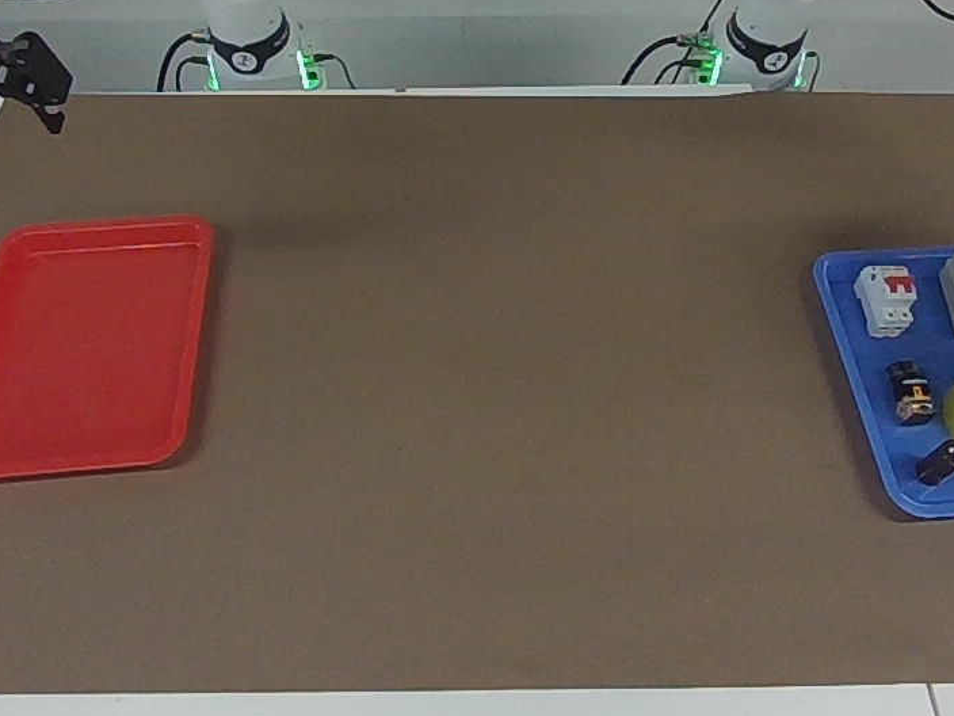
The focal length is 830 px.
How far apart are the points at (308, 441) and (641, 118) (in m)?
0.659
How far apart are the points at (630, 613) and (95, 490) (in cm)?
57.2
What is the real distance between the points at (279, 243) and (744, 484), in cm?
64.0
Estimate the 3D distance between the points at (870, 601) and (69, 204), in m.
1.074
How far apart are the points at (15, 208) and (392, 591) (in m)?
0.727
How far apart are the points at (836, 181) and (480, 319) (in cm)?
54.0
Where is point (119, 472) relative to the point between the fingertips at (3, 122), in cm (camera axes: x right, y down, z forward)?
2.8, 34.7, 15.6
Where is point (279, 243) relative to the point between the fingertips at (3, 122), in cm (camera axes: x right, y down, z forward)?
14.3, 10.1, 35.3
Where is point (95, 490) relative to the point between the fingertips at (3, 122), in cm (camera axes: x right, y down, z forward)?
0.4, 36.5, 15.3
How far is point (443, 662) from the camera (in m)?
0.793
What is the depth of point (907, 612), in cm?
82.8
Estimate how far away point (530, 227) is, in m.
1.105
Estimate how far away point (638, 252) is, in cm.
108.2
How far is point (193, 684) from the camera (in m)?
0.778
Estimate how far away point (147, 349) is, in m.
0.981
